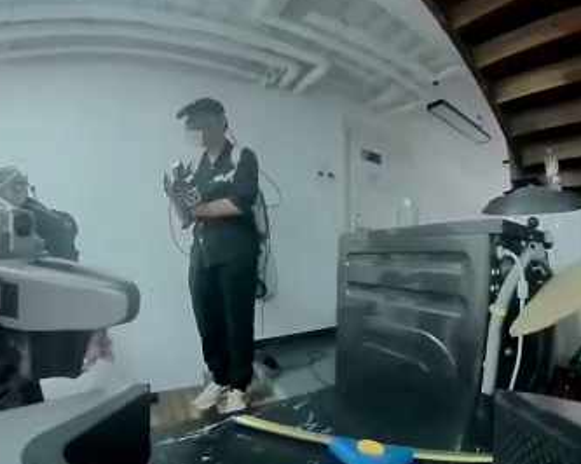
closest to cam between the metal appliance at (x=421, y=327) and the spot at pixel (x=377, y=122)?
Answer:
The metal appliance at (x=421, y=327)
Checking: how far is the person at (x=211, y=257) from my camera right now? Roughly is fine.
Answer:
Roughly 1.29 meters
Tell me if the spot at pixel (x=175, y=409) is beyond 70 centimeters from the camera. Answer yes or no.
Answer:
Yes
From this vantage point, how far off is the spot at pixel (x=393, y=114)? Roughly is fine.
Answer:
Roughly 2.68 meters
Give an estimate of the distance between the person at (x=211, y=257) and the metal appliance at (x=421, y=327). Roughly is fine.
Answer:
Roughly 1.02 meters
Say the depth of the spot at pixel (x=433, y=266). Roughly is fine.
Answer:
Roughly 0.55 meters
